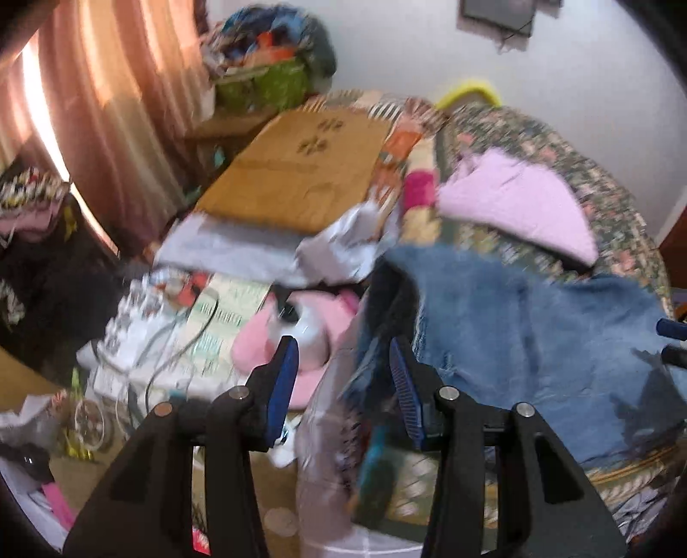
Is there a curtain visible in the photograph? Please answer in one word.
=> Yes
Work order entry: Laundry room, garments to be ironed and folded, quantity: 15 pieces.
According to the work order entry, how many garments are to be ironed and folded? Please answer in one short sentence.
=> The work order specifies 15 pieces.
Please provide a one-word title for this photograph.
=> Clutter
Compare the depth of the cardboard sheet at (296, 171) and the spot at (252, 342); which is closer to the camera?
=> spot at (252, 342)
Which one is more distant from the lens: the spot at pixel (380, 99) or the spot at pixel (413, 212)?
=> spot at pixel (380, 99)
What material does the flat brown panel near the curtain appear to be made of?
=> Cardboard
